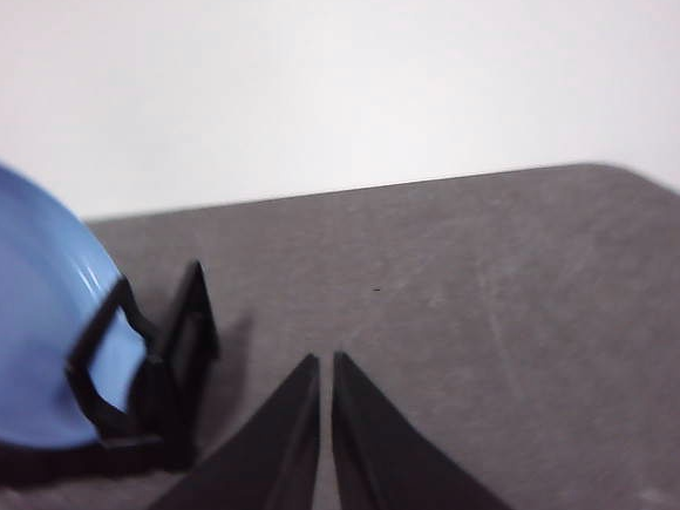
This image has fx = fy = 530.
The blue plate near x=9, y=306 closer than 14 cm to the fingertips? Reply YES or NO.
NO
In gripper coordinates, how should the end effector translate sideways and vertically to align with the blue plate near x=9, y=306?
left 19.9 cm / down 8.6 cm
